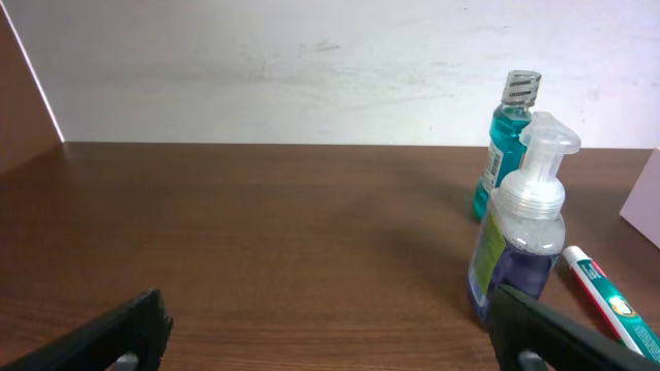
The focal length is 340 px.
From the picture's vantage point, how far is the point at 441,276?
33.5 cm

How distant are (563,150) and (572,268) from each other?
0.167 metres

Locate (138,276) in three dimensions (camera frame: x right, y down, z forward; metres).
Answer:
(-0.196, 0.093, 0.341)

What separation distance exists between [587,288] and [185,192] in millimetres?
491

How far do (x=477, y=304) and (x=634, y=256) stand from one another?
0.209 m

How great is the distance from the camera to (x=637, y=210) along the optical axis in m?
0.402

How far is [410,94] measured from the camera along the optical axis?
1.903 ft

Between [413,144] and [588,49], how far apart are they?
307 millimetres

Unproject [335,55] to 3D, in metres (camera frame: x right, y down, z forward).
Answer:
(0.009, -0.215, 0.555)

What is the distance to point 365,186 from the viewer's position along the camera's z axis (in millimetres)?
497

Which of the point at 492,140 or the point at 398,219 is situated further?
the point at 398,219

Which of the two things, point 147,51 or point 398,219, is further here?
point 147,51

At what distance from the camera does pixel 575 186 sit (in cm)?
48.6

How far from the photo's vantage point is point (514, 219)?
0.238m

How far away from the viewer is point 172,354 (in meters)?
0.265

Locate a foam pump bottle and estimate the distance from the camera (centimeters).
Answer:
(521, 233), 23.3 centimeters

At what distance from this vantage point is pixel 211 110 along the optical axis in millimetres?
616

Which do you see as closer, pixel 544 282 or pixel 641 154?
pixel 544 282
